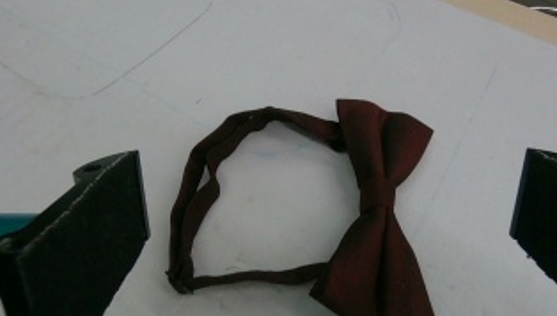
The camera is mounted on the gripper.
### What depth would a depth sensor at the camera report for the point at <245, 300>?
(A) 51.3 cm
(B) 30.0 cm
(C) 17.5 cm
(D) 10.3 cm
(C) 17.5 cm

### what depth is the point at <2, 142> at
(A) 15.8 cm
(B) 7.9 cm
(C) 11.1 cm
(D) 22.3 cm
(D) 22.3 cm

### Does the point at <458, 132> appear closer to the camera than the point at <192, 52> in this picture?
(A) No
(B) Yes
(B) Yes

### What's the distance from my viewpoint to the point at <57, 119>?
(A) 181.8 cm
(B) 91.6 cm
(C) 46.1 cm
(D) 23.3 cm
(D) 23.3 cm

